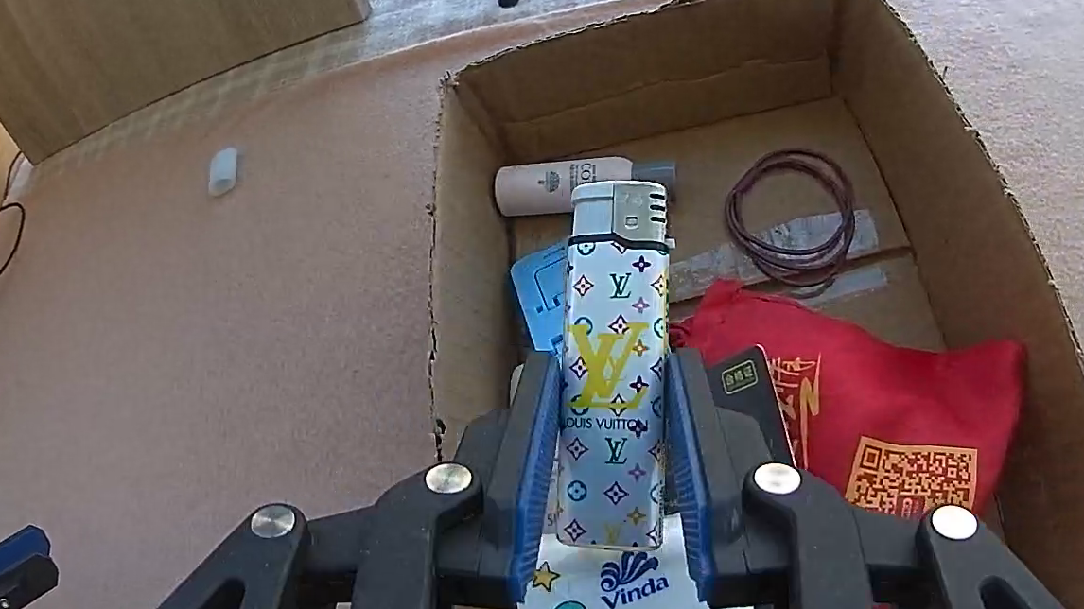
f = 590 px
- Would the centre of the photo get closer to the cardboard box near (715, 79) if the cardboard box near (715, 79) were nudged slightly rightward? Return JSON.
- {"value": "no"}
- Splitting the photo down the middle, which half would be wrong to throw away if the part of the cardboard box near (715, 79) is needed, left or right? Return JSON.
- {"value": "right"}
